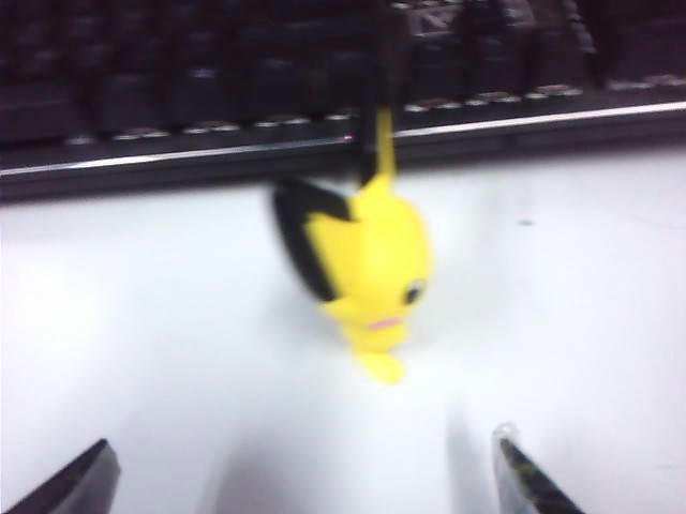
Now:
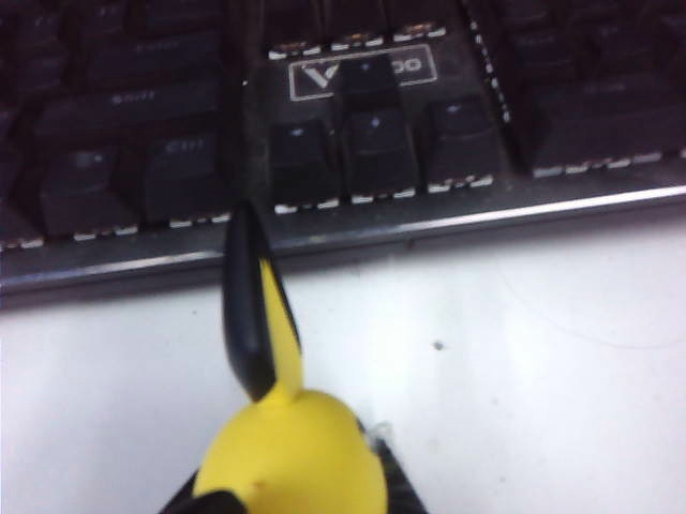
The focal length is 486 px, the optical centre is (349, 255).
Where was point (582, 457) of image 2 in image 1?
[640, 298]
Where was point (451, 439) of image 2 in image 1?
[537, 282]
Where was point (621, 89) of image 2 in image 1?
[682, 25]
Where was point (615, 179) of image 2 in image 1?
[677, 92]
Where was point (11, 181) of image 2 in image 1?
[219, 78]
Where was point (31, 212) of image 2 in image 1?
[233, 101]
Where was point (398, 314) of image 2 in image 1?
[493, 202]
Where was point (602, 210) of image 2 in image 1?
[665, 115]
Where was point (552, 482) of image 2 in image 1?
[616, 312]
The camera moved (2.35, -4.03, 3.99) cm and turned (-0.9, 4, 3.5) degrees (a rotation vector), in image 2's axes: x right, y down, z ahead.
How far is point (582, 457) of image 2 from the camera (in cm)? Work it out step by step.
In image 1: (640, 298)
Lens distortion: small
Without the rotation = (640, 298) rotated by (0.9, -4, -3.5) degrees = (597, 273)
Parallax in y = 273 - 457 = -184 px
Pixels from centre = 273 - 255 = 18 px
Depth = (focal length * move down - pixels from centre * move ahead) / parallax = (486 * (-4.03) - 18 * 3.99) / (-184) = (-1958.58 - 71.82) / (-184) = -2030.4 / (-184) = 11.0 cm
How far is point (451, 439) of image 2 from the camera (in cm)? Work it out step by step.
In image 1: (537, 282)
Lens distortion: small
Without the rotation = (537, 282) rotated by (0.9, -4, -3.5) degrees = (500, 264)
Parallax in y = 264 - 439 = -175 px
Pixels from centre = 264 - 255 = 9 px
Depth = (focal length * move down - pixels from centre * move ahead) / parallax = (486 * (-4.03) - 9 * 3.99) / (-175) = (-1958.58 - 35.91) / (-175) = -1994.49 / (-175) = 11.4 cm
